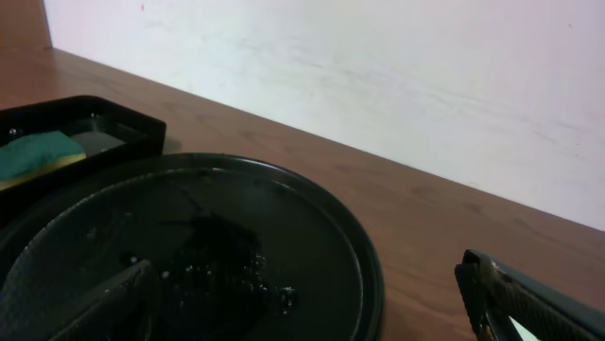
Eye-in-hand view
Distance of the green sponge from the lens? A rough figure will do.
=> approximately 36 centimeters
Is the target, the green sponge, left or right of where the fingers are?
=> left
